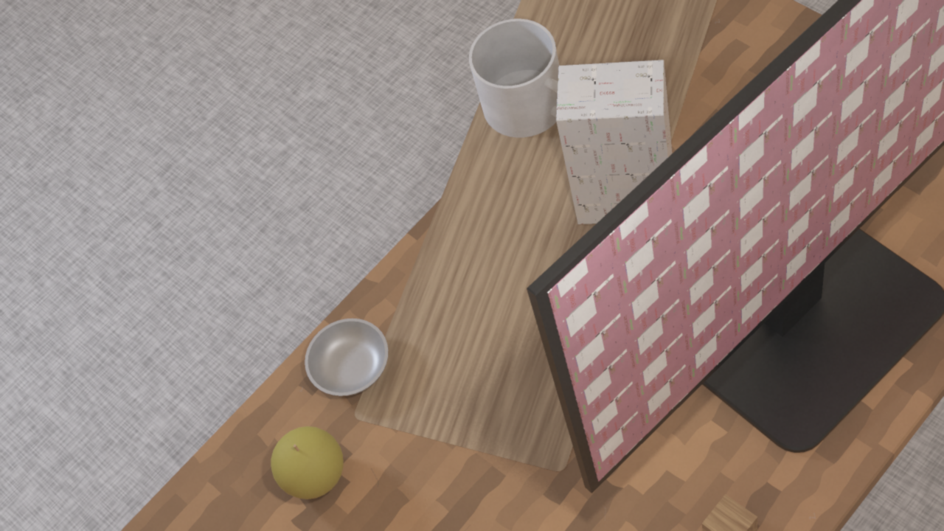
Question: Would a 20 centimetres slot accommodate the mug near (515, 65) widthwise? (Y/N)
Answer: Y.

Question: The bowl near (346, 357) width? Roughly is fine. Say it as you would aloud.
Answer: Eight centimetres.

